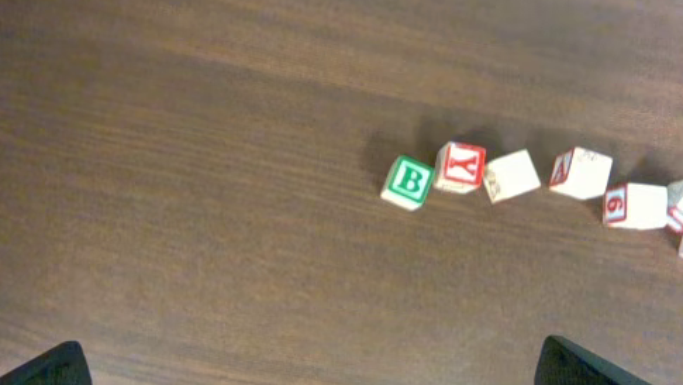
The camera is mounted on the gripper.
1. If the pale block at pixel x=510, y=175 switched sides relative to the gripper, would it end up on the camera's right?
no
2. Could the gripper sweep through the whole left half of the photo and hit the red-lettered cube at pixel x=458, y=167?
no
3. Would the right arm have the shorter reach to the pale block at pixel x=510, y=175, if arms stood at the photo's left and right edges?
yes
